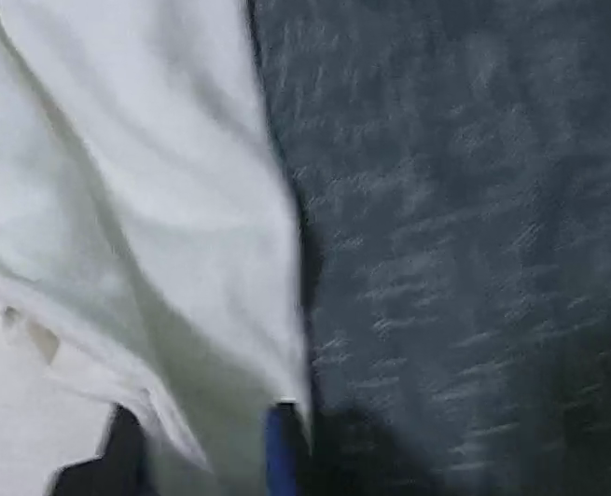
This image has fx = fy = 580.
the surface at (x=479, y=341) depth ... 5.3 inches
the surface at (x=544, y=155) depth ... 5.6 inches
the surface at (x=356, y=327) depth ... 5.7 inches
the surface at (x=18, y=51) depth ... 7.6 inches
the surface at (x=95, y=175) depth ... 6.6 inches
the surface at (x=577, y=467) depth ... 4.6 inches
